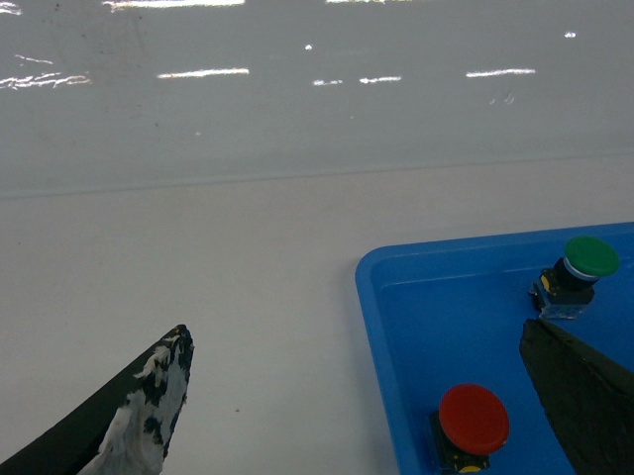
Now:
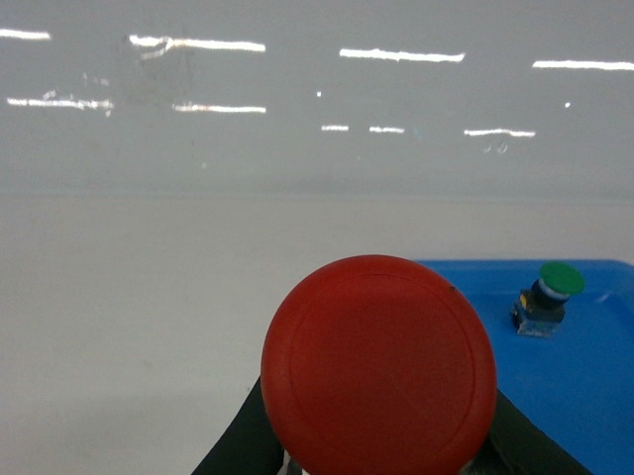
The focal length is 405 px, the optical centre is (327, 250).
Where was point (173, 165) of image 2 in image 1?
[140, 151]
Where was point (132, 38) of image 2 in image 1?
[66, 5]
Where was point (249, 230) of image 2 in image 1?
[230, 218]
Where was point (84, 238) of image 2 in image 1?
[48, 246]
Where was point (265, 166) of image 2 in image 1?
[243, 143]
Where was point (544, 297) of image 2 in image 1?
[570, 278]
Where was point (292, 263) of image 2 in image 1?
[281, 254]
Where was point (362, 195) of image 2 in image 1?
[354, 165]
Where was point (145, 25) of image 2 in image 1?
out of view
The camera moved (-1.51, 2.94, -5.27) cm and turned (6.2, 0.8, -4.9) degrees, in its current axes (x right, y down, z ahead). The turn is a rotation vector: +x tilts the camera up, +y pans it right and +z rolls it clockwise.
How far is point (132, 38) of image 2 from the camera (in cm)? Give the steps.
Match in image 1: (66, 5)
Lens distortion: small
Corrected for the turn = (66, 5) rotated by (-6.2, -0.8, 4.9) degrees = (93, 40)
Shift in x = 93 - 132 = -39 px
Pixels from centre = 93 - 327 = -234 px
Depth = (focal length · move right - pixels from centre · move ahead) / shift = (405 · (-1.51) - (-234) · (-5.27)) / (-39) = (-611.55 - 1233.18) / (-39) = -1844.73 / (-39) = 47.3 cm
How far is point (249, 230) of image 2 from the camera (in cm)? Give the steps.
Match in image 1: (230, 218)
Lens distortion: small
Corrected for the turn = (230, 218) rotated by (-6.2, -0.8, 4.9) degrees = (226, 253)
Shift in x = 226 - 249 = -23 px
Pixels from centre = 226 - 327 = -101 px
Depth = (focal length · move right - pixels from centre · move ahead) / shift = (405 · (-1.51) - (-101) · (-5.27)) / (-23) = (-611.55 - 532.27) / (-23) = -1143.82 / (-23) = 49.7 cm
